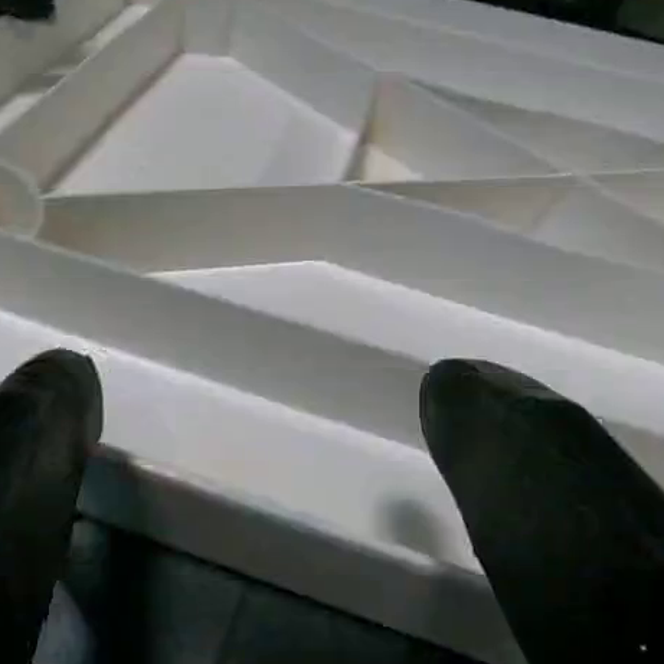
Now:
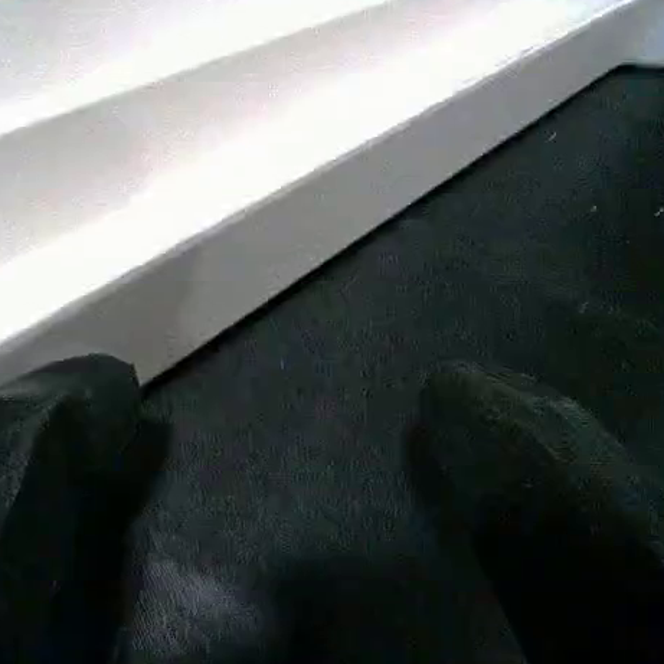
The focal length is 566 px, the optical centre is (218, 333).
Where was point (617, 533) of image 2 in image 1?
on the gripper
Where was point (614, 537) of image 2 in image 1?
on the gripper
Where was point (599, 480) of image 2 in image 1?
on the gripper
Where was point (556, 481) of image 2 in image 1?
on the gripper
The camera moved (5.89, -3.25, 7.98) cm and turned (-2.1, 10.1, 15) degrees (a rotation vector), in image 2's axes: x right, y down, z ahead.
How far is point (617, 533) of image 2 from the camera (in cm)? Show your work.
Match in image 1: it moves with the camera, so can't triangulate
Depth by eye: about 6.3 cm
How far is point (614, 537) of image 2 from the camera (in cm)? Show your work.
Match in image 1: it moves with the camera, so can't triangulate
Depth by eye: about 6.3 cm
